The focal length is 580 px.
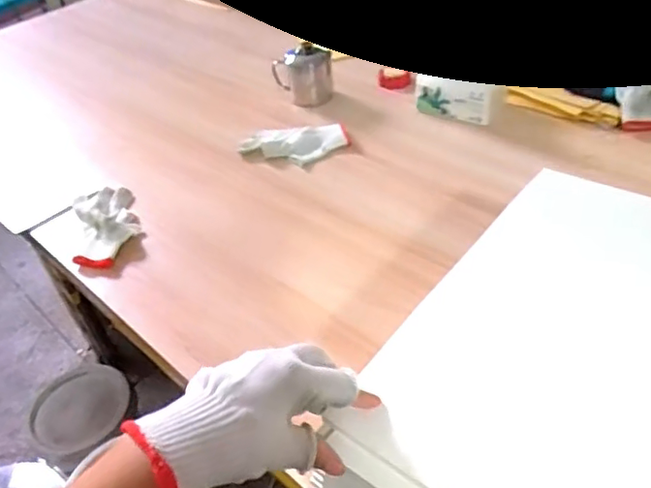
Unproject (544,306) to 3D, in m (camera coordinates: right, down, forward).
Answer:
(0.186, 0.053, 0.489)

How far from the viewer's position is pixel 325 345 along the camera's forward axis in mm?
705

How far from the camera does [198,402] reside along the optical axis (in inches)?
13.67

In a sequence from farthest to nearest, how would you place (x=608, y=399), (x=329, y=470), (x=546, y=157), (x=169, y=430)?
1. (x=546, y=157)
2. (x=608, y=399)
3. (x=329, y=470)
4. (x=169, y=430)

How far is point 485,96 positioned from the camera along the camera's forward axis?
1.006m

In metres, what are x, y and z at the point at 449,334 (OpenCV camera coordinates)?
(0.100, 0.074, 0.469)

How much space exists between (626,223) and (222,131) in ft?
2.488

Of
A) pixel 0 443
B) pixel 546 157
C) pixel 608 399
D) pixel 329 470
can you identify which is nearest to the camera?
pixel 329 470

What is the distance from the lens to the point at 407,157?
0.994 m

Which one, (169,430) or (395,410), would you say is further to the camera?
(395,410)

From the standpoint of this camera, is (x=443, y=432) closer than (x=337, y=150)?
Yes

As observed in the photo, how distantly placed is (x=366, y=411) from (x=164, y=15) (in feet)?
4.837

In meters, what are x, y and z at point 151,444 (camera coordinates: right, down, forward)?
(-0.096, 0.111, 0.319)

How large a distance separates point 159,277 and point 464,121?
60.3 cm

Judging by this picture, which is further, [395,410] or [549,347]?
[549,347]

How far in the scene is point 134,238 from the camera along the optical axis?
87.8cm

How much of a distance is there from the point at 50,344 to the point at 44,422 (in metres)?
0.477

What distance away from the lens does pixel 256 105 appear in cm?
117.5

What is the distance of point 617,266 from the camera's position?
20.11 inches

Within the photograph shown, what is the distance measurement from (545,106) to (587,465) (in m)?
0.782

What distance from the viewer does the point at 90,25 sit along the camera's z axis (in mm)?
1538

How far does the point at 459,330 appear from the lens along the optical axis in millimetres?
472

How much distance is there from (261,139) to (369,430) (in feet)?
2.352
